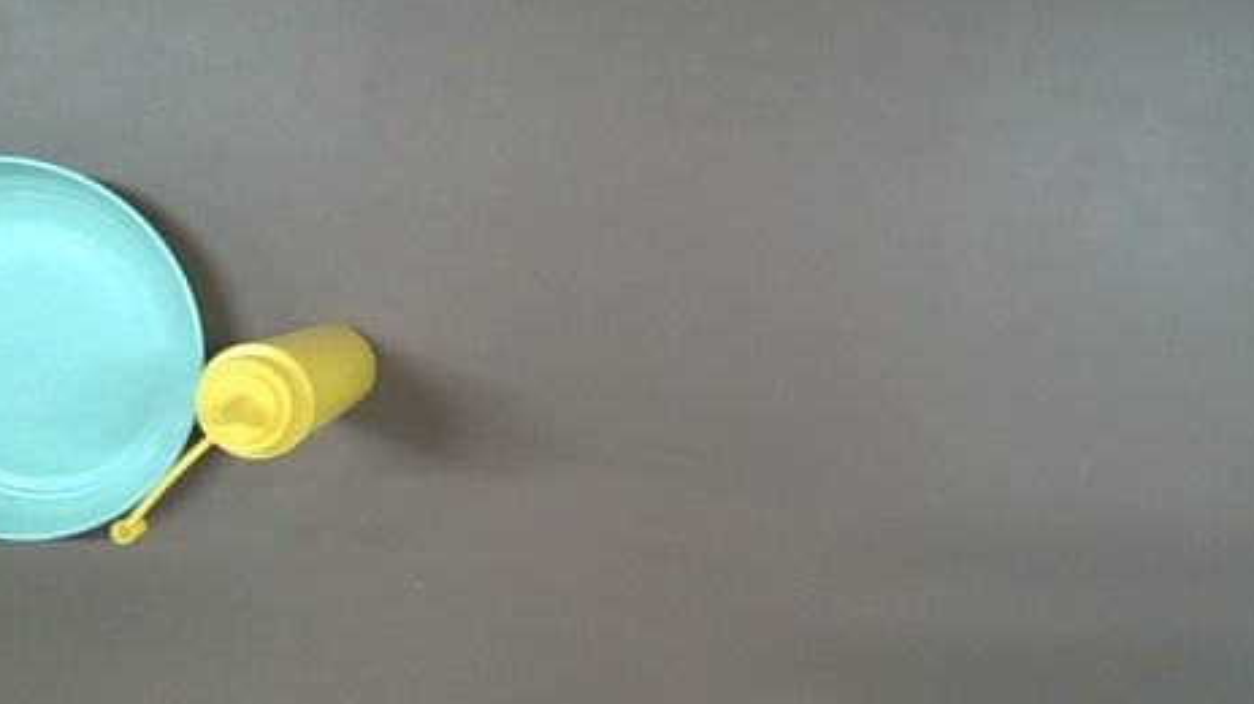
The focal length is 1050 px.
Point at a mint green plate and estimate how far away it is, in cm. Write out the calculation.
Pixel: (12, 347)
Edge pixels: (10, 158), (10, 540)
Apparent span = 540 - 158 = 382 px
Physical span ≈ 19.8 cm
Distance from the camera = focal length * physical span / apparent span = 1050 * 19.8 / 382 = 54.4 cm
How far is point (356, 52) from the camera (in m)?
0.536
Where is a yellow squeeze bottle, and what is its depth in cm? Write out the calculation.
Pixel: (288, 388)
Edge pixels: (204, 373), (252, 458)
Apparent span = sqrt((252 - 204)^2 + (458 - 373)^2) = 98 px
Physical span ≈ 3.8 cm
Distance from the camera = focal length * physical span / apparent span = 1050 * 3.8 / 98 = 40.7 cm
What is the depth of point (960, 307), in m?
0.555
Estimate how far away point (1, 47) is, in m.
0.537
